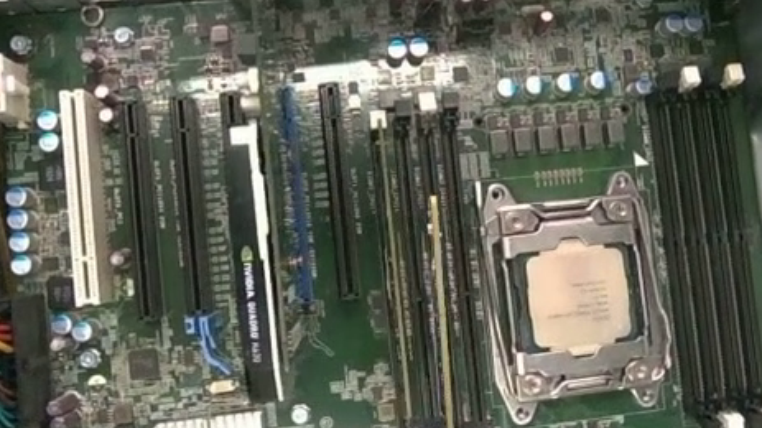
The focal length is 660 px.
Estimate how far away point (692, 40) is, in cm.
29.6
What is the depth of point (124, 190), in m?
0.27
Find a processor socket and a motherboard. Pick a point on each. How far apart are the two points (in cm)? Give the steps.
Processor socket: at (576, 318), depth ≈ 27.6 cm
Motherboard: at (318, 223), depth ≈ 27.6 cm
Gap across the image ≈ 11.6 cm
Depth gap = 27.6 - 27.6 = 0.0 cm
Total distance = √(gap across the image² + depth gap²) = √(11.6² + 0.0²) = 11.6 cm
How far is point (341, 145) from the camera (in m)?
0.27
